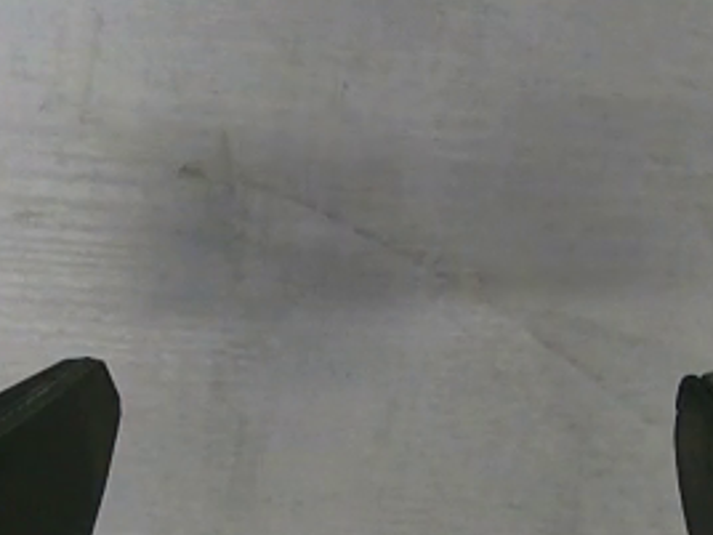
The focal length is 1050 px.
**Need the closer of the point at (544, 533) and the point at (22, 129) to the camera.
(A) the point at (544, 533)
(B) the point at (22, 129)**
(B)

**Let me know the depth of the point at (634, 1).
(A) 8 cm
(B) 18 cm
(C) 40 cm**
(B)

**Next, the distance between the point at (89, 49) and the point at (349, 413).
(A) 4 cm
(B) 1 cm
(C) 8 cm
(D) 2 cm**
(C)

